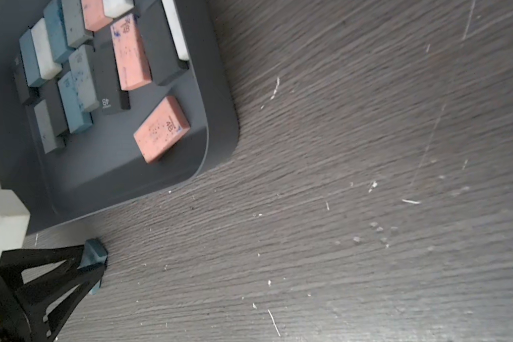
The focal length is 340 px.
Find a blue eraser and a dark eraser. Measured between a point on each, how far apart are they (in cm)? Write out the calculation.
Blue eraser: at (51, 12), depth ~ 29.8 cm
Dark eraser: at (169, 67), depth ~ 22.8 cm
Offset across the image ~ 13.4 cm
Depth offset = 29.8 - 22.8 = 7.0 cm
Straight-line distance = sqrt(offset across the image**2 + depth offset**2) = sqrt(13.4**2 + 7.0**2) = 15.1 cm
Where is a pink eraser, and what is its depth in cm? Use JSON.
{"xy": [162, 128], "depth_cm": 23.9}
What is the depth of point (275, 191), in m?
0.206
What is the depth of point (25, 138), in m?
0.365
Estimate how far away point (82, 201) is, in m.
0.330
